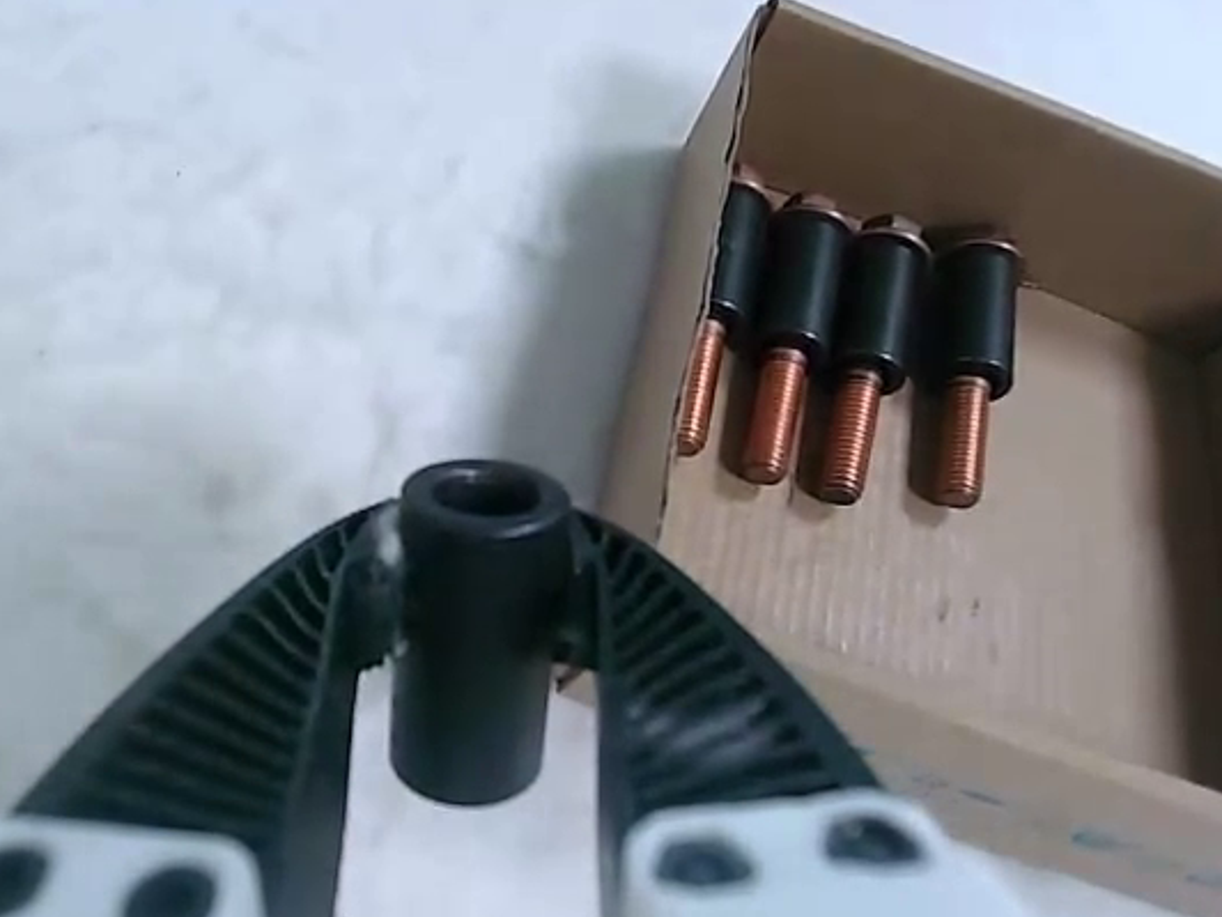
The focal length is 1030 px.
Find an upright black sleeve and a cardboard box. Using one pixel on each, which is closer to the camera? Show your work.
Upright black sleeve: at (474, 640), depth: about 12.2 cm
Cardboard box: at (991, 148), depth: about 23.7 cm
Compare the depths: 12.2 < 23.7
Closer: upright black sleeve
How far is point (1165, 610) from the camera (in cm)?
23.5
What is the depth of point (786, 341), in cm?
23.5
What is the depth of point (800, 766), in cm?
8.7
